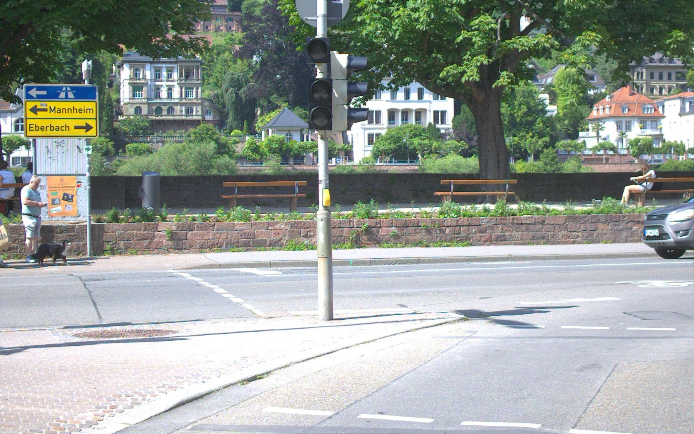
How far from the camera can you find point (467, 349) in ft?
38.8

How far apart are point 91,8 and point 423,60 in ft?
30.5

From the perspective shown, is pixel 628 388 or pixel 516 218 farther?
pixel 516 218

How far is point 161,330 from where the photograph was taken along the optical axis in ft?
43.3

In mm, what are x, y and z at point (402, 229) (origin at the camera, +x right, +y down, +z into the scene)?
(1284, 373, 27693)

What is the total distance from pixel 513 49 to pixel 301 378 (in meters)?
28.6

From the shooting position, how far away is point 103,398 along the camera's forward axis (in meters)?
8.73

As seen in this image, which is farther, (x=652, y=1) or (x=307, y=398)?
(x=652, y=1)

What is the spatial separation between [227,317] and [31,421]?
22.1ft

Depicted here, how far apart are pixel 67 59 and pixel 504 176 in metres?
12.7

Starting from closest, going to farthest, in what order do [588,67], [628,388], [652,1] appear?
[628,388] → [588,67] → [652,1]

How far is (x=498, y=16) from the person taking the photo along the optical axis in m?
33.2

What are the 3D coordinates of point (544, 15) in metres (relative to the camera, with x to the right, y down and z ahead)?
(5.34, -5.22, 33.09)

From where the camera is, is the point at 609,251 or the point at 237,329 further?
the point at 609,251

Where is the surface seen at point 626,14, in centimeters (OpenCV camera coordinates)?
(786, -547, 3447)

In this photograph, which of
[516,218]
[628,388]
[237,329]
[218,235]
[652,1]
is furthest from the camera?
[652,1]

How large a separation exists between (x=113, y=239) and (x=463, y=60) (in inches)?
463

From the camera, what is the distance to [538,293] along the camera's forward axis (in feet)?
57.3

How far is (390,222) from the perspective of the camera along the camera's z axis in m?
27.6

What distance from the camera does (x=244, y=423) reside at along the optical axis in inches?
325

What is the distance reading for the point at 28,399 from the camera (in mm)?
8691

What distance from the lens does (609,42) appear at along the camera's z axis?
107 ft

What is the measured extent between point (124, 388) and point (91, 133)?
17.2m
